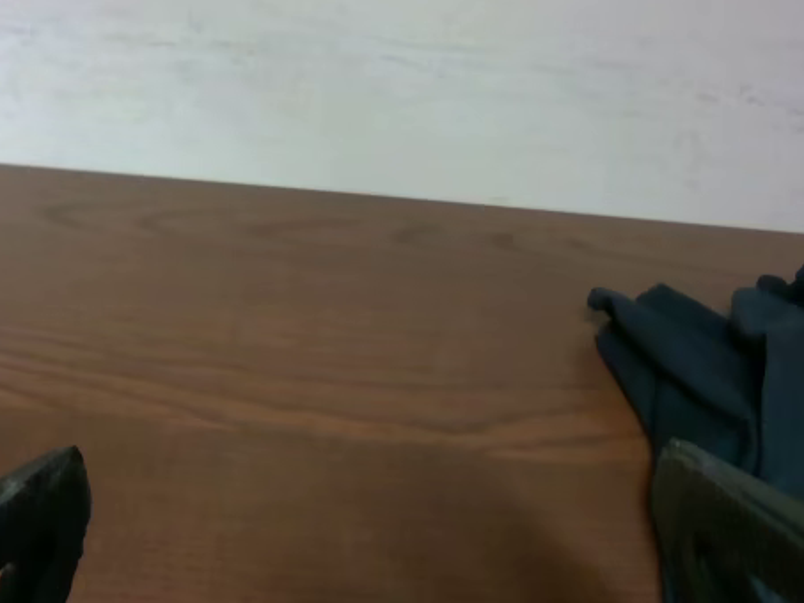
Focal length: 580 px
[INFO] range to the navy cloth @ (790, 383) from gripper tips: 32.0 centimeters
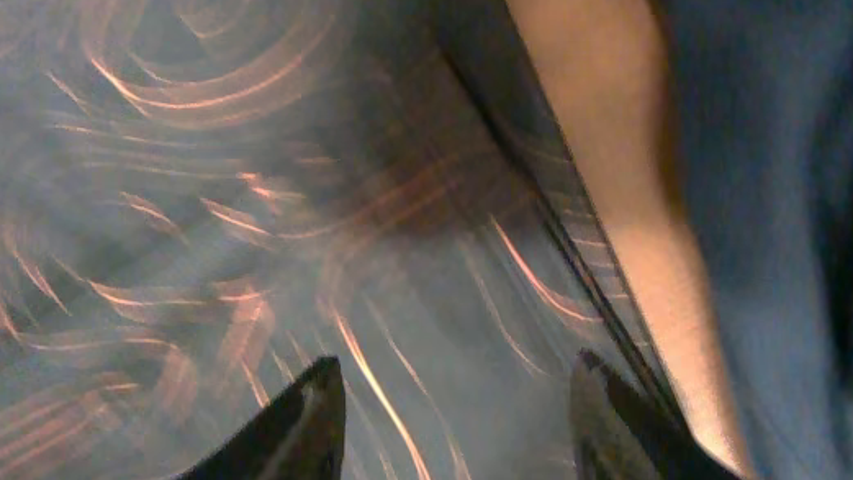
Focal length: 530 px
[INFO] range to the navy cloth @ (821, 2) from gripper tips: 13.1 centimeters
